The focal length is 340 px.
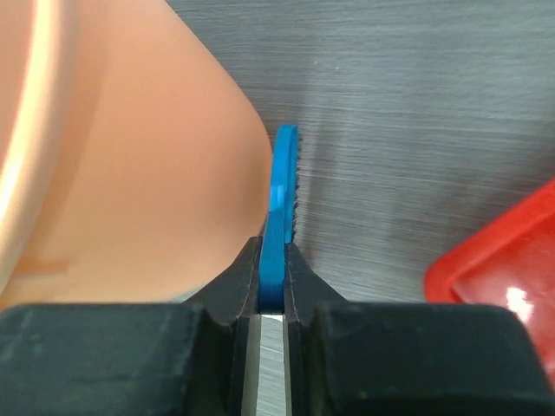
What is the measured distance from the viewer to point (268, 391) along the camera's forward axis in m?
0.294

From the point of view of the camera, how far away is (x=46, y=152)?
84 mm

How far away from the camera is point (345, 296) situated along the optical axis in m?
0.281

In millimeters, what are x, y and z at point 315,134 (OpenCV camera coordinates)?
(32, -64, 299)

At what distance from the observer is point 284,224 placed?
0.147 metres

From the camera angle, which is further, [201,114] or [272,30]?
[272,30]

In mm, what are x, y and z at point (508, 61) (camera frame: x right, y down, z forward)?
(176, -112, 257)

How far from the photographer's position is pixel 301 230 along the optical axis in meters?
0.296

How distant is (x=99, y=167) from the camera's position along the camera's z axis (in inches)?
4.23

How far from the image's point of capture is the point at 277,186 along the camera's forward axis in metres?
0.159

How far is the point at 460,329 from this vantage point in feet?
0.109

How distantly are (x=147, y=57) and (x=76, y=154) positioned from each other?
0.048m

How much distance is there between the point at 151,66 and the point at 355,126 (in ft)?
0.654

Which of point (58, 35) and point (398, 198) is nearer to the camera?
point (58, 35)

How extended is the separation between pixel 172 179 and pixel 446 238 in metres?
0.212

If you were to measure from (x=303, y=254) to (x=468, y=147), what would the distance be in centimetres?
15.6

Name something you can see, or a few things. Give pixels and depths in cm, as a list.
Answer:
- thin blue bristled brush (284, 178): 16.1 cm

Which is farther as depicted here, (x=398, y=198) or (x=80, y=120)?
(x=398, y=198)
